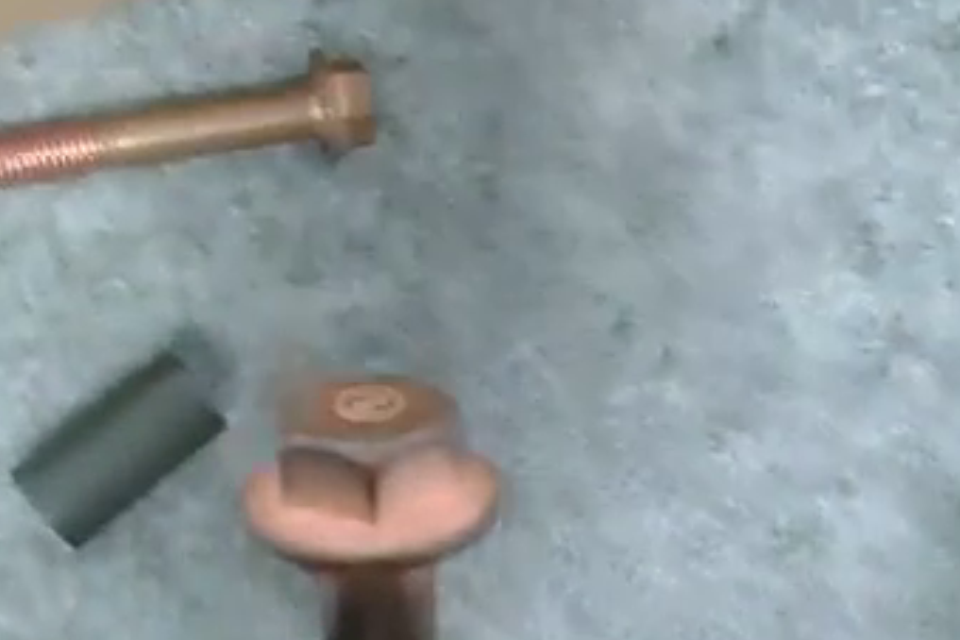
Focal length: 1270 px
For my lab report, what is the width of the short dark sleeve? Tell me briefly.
The short dark sleeve measures 18 mm across.
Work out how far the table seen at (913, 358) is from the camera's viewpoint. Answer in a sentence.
The camera sees the table at a depth of 268 mm.
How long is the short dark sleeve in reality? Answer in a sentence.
Taking its longest dimension, the short dark sleeve measures about 35 mm.
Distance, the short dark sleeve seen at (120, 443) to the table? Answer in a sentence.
The straight-line distance between the short dark sleeve and the table is 162 mm.
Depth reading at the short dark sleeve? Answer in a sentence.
From the lens, the short dark sleeve is about 215 mm away.
